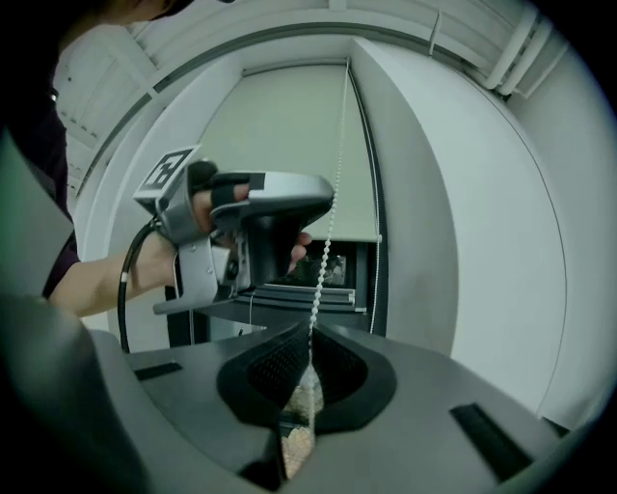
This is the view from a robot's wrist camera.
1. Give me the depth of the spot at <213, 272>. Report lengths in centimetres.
9.6
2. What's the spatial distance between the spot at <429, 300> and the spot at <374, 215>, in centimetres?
26.8
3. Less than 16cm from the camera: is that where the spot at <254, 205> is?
Yes
